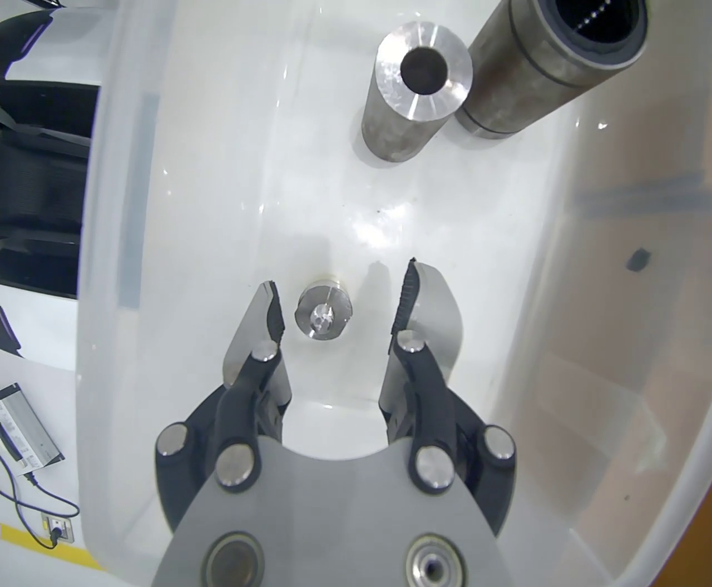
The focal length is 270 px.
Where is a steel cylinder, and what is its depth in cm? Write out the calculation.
Location: (421, 78)
Edge pixels: (370, 82), (461, 103)
Apparent size = √((461 - 370)² + (103 - 82)²) = 93 px
True size ≈ 3.6 cm
Depth = focal length × true size / apparent size = 270 × 3.6 / 93 = 10.5 cm
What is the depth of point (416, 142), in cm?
12.1
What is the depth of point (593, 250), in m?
0.130
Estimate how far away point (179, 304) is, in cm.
16.0
